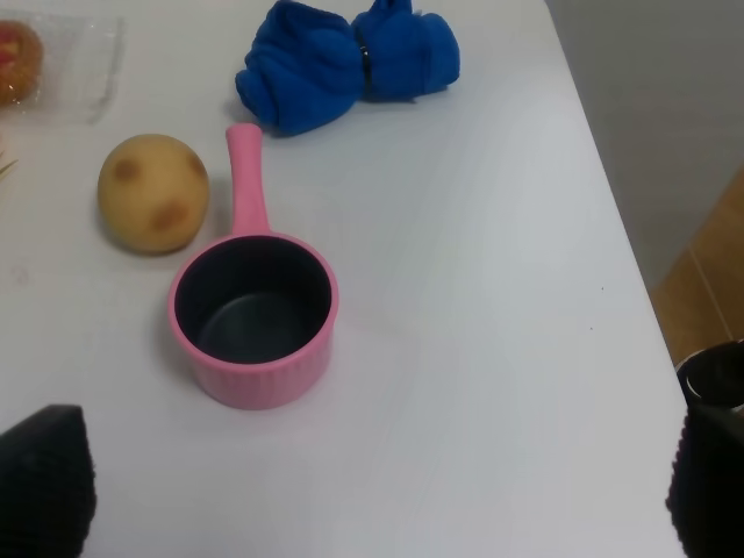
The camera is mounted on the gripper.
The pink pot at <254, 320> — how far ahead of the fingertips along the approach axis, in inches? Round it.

9 inches

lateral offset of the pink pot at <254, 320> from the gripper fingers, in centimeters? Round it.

left 7 centimeters

